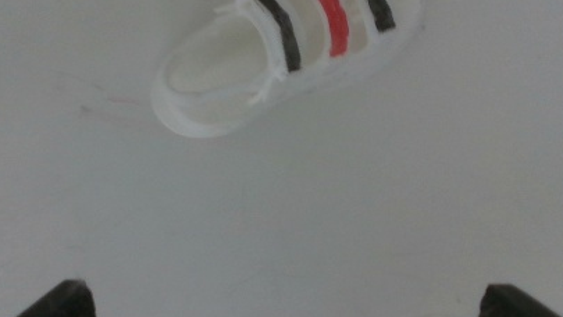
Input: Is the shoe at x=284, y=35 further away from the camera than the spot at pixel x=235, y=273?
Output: no
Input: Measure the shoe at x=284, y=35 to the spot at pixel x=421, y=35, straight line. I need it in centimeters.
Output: Just about 8 centimeters.
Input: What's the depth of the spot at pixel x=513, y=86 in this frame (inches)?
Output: Around 11 inches.
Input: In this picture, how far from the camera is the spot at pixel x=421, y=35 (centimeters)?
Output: It's about 29 centimeters away.
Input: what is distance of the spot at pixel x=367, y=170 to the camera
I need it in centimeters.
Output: Looks like 29 centimeters.
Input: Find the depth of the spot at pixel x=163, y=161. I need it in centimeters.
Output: That's 30 centimeters.
